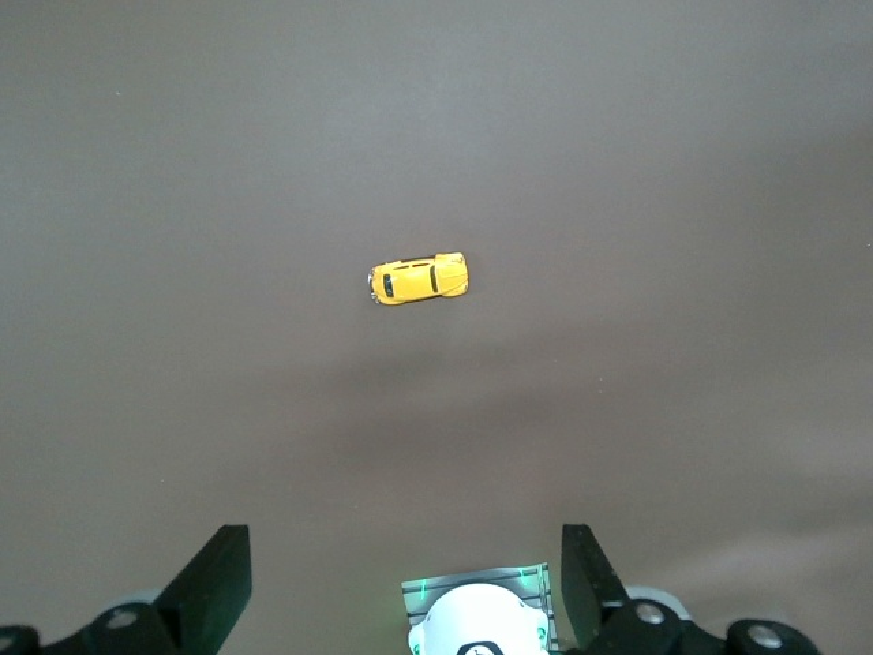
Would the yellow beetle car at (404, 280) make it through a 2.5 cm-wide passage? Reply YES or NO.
NO
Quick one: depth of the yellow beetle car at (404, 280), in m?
Around 0.570 m.
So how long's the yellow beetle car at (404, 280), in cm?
Approximately 10.8 cm.
